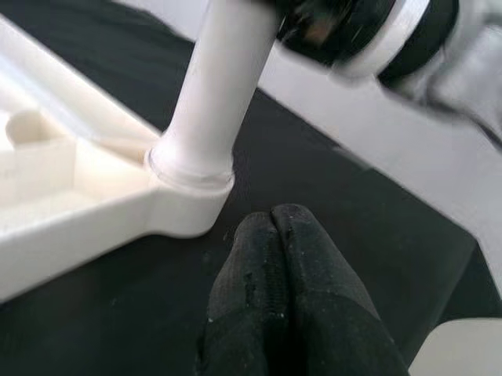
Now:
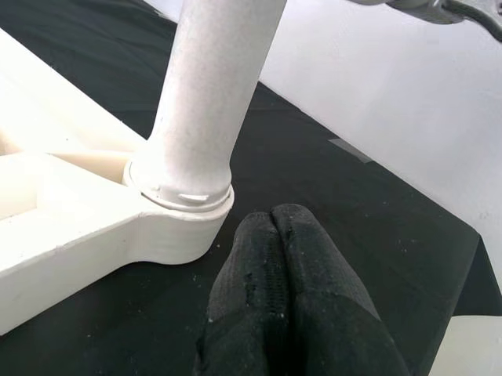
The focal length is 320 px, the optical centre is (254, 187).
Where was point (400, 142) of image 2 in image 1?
[398, 150]
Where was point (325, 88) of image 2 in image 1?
[328, 100]
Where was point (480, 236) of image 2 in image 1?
[476, 240]
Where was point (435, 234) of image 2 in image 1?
[431, 235]
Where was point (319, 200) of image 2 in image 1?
[318, 198]
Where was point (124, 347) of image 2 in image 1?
[138, 301]
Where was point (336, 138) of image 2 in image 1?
[338, 146]
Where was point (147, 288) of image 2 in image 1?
[159, 257]
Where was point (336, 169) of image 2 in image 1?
[336, 173]
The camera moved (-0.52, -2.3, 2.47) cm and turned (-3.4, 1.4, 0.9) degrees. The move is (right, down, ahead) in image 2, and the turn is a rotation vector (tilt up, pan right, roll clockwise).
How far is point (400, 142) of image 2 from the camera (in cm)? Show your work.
Match in image 1: (398, 150)
Lens distortion: small
With the camera's turn undone = (398, 150) rotated by (3.4, -1.4, -0.9) degrees = (389, 129)
Parallax in y = 129 - 142 = -13 px
Pixels from centre = 129 - 187 = -58 px
Depth = (focal length * move down - pixels from centre * move ahead) / parallax = (320 * (-2.3) - (-58) * 2.47) / (-13) = (-736 - (-143.26)) / (-13) = -592.74 / (-13) = 45.6 cm
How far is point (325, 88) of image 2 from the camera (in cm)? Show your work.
Match in image 1: (328, 100)
Lens distortion: small
With the camera's turn undone = (328, 100) rotated by (3.4, -1.4, -0.9) degrees = (320, 79)
Parallax in y = 79 - 88 = -9 px, too small to triangulate
Estimated depth ~ 51.9 cm
